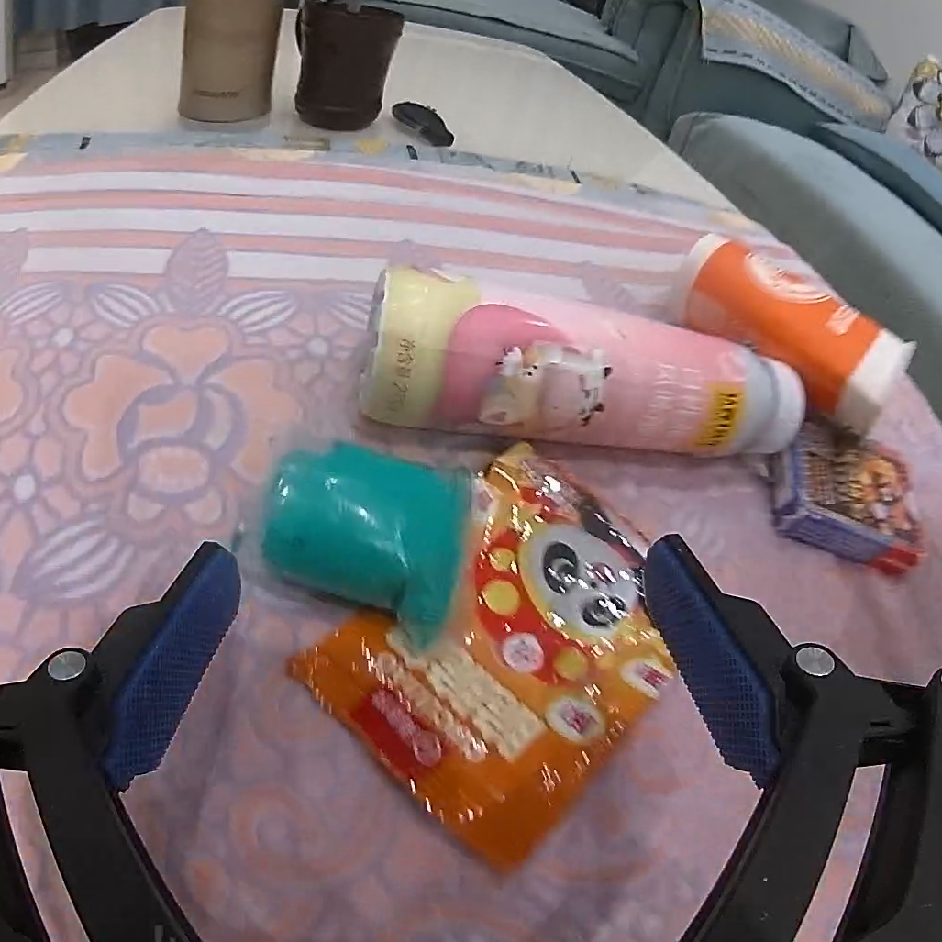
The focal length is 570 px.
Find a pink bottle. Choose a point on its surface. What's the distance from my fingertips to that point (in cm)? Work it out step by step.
Where the fingertips would meet: at (442, 542), depth ≈ 13.1 cm
Pink bottle: at (467, 354), depth ≈ 16.1 cm
Forward = object depth − fingertip depth = 16.1 − 13.1 = 3.0 cm
Right of the fingertips ≈ 0.7 cm
Down from the fingertips ≈ -4.7 cm
Total distance = √(forward² + right² + down²) = √(3.0² + 0.7² + (-4.7)²) = 5.6 cm
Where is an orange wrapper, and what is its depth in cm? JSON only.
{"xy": [497, 722], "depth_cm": 12.2}
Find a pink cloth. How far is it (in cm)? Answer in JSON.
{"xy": [38, 382], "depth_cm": 16.2}
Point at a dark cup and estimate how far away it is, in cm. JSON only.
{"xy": [344, 48], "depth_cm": 34.0}
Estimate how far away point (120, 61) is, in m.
0.448
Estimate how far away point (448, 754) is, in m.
0.114
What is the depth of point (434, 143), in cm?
39.6
